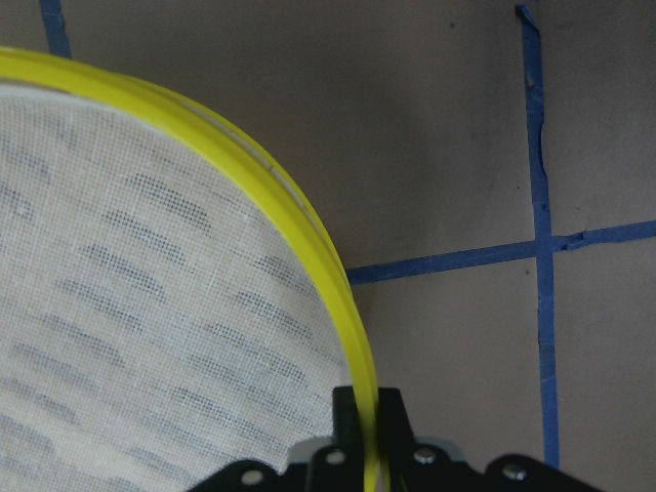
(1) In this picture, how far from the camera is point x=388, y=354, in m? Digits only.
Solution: 0.282
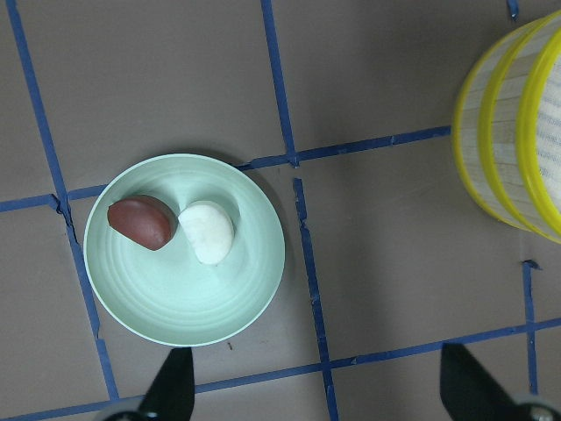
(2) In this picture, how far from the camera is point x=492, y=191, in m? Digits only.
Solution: 0.374
